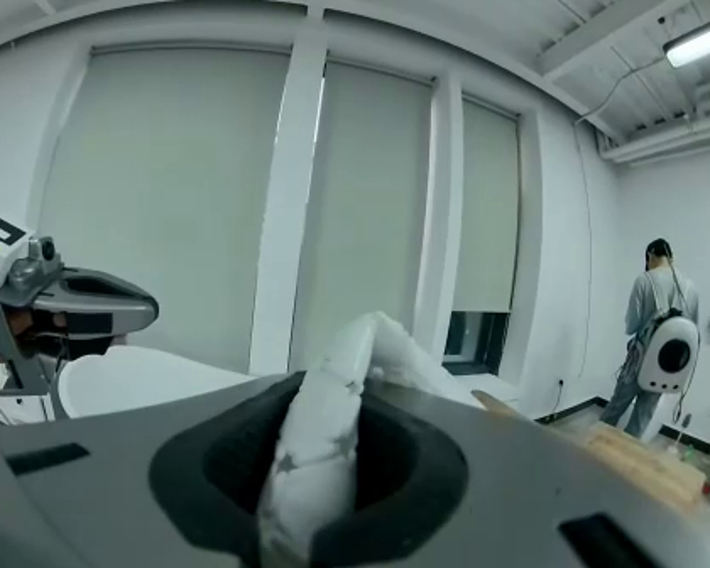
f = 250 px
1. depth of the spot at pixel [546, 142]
5.2ft
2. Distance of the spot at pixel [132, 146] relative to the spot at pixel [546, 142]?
9.5ft
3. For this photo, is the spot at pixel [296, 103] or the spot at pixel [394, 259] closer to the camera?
the spot at pixel [296, 103]
